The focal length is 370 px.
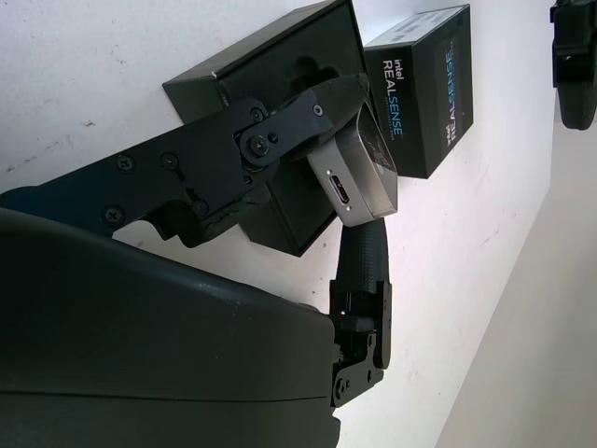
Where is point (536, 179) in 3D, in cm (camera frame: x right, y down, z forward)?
(46.6, -9.2, 73.6)

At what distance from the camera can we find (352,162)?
0.123 metres

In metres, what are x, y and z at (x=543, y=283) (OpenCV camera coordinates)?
(0.506, 0.124, 0.776)

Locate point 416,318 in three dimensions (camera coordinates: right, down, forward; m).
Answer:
(0.119, 0.101, 0.395)

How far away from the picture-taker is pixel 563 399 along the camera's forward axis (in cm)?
66.4

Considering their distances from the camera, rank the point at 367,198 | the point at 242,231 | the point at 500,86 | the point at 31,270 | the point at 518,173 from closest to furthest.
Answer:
the point at 31,270 → the point at 367,198 → the point at 242,231 → the point at 500,86 → the point at 518,173

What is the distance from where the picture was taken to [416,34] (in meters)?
0.229

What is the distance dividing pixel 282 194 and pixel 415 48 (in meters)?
0.130

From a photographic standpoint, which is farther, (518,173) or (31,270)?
(518,173)

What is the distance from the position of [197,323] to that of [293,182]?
4.20 inches

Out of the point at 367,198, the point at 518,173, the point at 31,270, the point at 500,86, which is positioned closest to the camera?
the point at 31,270

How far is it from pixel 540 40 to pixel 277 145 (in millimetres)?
663

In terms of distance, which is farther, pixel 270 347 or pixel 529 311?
pixel 529 311

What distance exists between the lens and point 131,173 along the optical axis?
0.073 metres

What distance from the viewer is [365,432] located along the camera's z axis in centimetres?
35.0

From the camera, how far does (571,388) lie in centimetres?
67.3

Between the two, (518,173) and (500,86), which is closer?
(500,86)

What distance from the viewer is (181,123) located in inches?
6.52

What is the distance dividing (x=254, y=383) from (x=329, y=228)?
183mm

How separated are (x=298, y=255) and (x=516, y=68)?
502mm

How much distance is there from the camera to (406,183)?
12.77 inches

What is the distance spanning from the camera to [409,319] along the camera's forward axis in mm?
381

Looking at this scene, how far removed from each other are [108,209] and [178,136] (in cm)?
2.2
